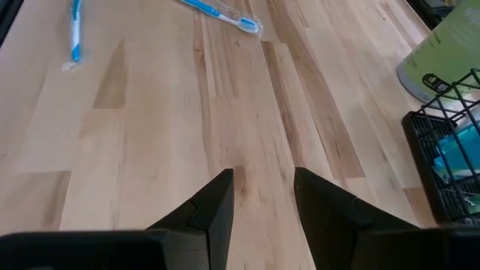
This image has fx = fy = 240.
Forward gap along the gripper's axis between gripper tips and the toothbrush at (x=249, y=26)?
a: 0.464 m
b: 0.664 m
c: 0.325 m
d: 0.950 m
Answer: c: 0.325 m
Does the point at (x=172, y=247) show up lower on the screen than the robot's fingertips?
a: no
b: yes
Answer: b: yes
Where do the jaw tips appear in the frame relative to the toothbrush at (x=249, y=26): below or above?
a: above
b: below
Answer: b: below
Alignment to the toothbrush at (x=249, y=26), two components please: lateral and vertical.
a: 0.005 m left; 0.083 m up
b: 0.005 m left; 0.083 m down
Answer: a: 0.005 m left; 0.083 m up
